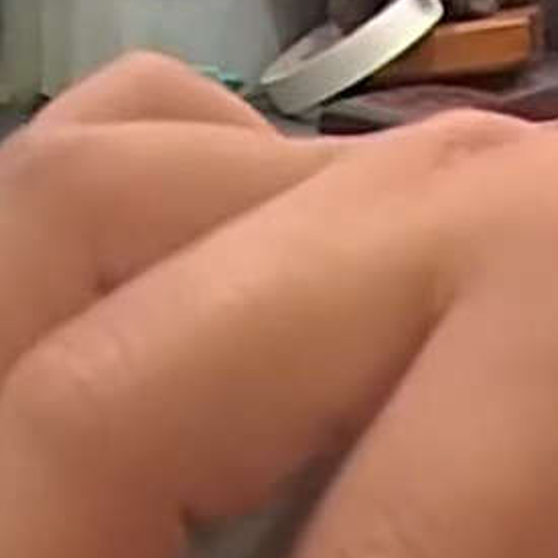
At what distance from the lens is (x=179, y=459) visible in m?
0.109

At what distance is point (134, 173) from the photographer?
0.408 feet

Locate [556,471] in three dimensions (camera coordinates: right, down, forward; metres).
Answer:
(0.022, 0.015, 0.106)

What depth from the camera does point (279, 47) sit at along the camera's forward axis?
2.285ft

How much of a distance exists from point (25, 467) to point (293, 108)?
563mm

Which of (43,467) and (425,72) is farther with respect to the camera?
(425,72)

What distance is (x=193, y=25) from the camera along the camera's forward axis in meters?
0.654

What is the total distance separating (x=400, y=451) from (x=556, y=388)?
0.53 inches

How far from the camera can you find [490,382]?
0.111 m

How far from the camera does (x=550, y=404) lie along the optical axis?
0.108 meters

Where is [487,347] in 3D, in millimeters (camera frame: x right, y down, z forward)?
(18, 6, 114)

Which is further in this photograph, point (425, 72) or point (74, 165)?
point (425, 72)

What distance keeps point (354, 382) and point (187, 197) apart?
2.5 cm

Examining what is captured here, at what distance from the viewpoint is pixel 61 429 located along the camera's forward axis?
0.350 ft

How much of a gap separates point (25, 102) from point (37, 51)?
4.2cm

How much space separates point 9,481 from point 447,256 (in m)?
0.043

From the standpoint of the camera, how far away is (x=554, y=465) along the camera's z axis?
0.106 metres

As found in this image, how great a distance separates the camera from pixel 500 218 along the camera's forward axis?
12.0 centimetres

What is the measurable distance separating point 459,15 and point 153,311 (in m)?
0.571

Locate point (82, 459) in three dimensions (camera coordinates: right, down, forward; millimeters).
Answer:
(-16, 15, 106)
